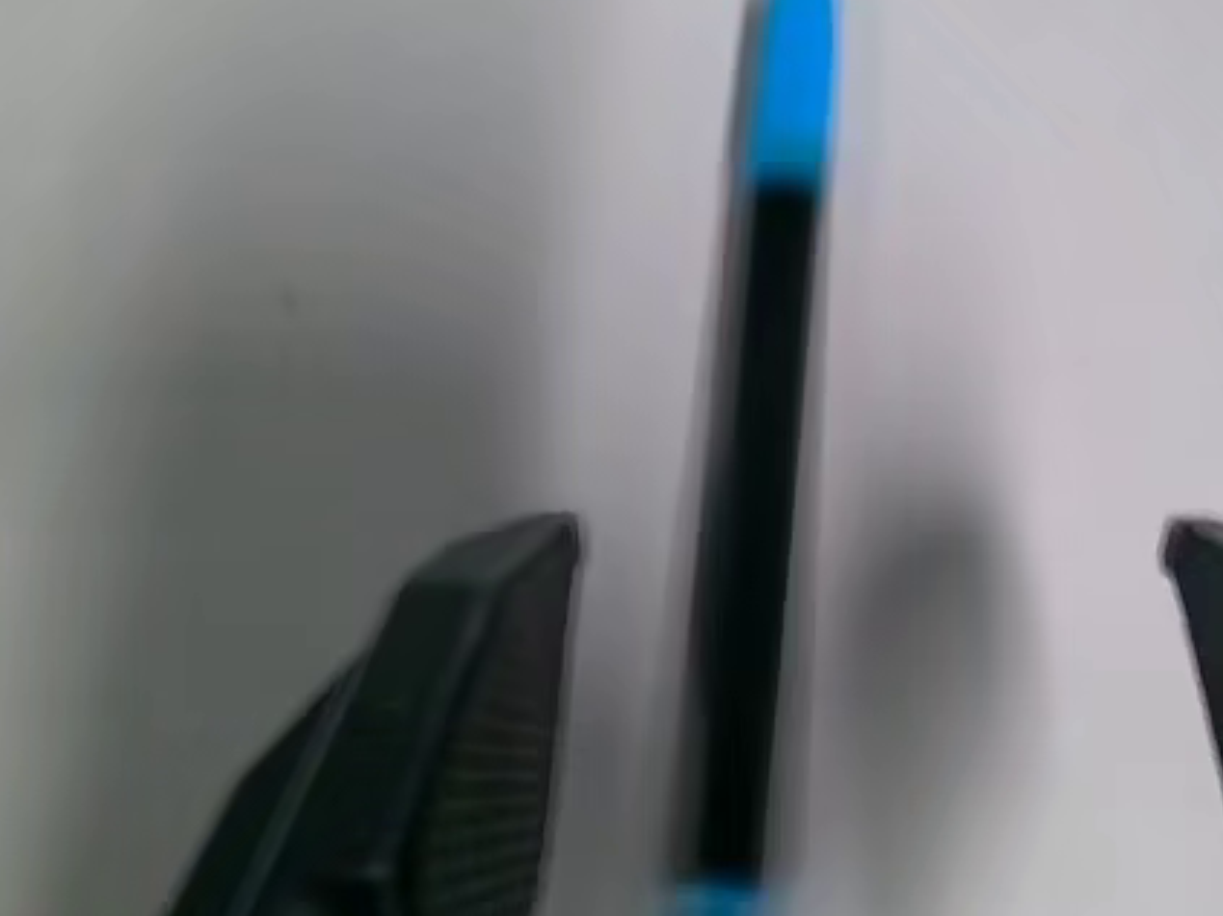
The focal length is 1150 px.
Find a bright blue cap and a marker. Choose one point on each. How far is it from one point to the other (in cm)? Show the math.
Bright blue cap: pixel (793, 67), depth: about 15.1 cm
Marker: pixel (753, 515), depth: about 13.2 cm
Offset across the image: about 5.9 cm
Depth offset = 15.1 - 13.2 = 1.9 cm
Straight-line distance = sqrt(offset across the image^2 + depth offset^2) = sqrt(5.9^2 + 1.9^2) = 6.2 cm
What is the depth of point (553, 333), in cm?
13.9
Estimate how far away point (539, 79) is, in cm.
15.1
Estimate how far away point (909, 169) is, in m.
0.150
